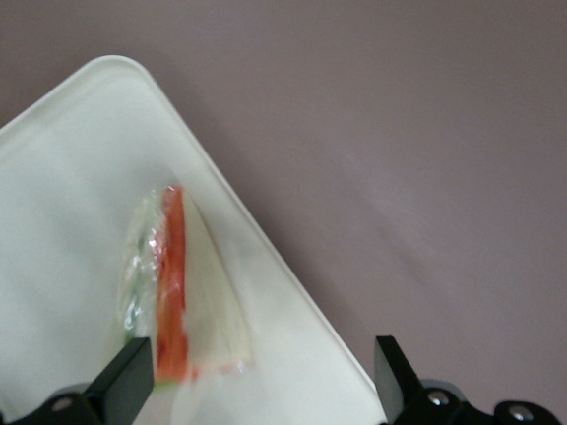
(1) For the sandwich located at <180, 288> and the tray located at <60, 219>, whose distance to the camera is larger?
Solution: The tray
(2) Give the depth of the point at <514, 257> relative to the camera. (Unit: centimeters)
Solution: About 29.4 cm
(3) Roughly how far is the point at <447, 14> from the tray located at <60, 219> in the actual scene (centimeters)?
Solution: About 34.6 cm
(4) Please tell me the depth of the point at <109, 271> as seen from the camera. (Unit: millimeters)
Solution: About 302 mm
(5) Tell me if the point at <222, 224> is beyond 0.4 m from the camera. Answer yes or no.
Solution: No
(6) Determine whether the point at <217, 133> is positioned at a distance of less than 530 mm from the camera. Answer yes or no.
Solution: Yes
